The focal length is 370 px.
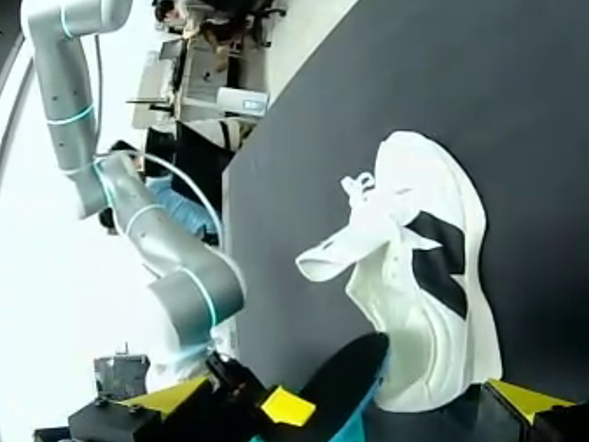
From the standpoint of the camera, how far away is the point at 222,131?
2794mm

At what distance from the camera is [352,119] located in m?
0.556

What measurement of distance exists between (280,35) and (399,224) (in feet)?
10.867

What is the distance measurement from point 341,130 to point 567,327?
44.4 centimetres

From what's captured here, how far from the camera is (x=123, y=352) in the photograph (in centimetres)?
270.1

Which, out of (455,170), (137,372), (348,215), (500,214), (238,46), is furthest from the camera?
(238,46)

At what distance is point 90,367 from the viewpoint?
8.373ft

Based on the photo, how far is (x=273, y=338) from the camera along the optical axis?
770 mm

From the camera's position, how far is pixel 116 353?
8.588ft

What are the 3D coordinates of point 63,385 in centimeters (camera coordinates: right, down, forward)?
(-197.0, 128.2, 240.4)

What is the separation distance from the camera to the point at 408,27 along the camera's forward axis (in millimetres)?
446

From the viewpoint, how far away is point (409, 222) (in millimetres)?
329

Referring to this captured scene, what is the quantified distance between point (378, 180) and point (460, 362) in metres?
0.201

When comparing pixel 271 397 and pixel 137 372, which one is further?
pixel 137 372

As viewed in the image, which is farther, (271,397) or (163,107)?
(163,107)

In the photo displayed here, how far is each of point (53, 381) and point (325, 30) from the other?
3.421 meters

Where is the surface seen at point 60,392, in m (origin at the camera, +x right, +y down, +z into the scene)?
(-2.005, 1.338, 2.372)

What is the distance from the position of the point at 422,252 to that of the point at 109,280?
3.087 metres

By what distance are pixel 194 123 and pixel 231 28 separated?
3.938 feet

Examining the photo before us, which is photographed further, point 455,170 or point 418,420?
point 418,420

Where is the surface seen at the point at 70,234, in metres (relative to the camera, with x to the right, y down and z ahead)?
(-1.972, 0.085, 2.811)

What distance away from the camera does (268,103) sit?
3188mm

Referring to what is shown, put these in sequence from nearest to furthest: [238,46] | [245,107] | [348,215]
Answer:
[348,215], [245,107], [238,46]
